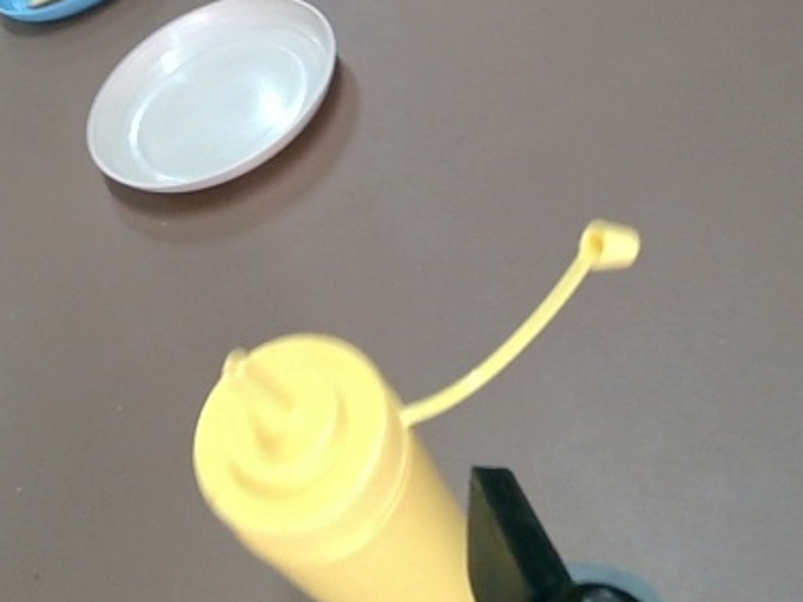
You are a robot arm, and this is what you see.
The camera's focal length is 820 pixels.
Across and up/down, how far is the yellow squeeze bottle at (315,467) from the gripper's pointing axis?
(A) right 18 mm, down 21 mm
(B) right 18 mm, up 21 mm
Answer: (A) right 18 mm, down 21 mm
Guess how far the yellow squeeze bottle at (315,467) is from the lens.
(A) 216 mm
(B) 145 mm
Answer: (A) 216 mm
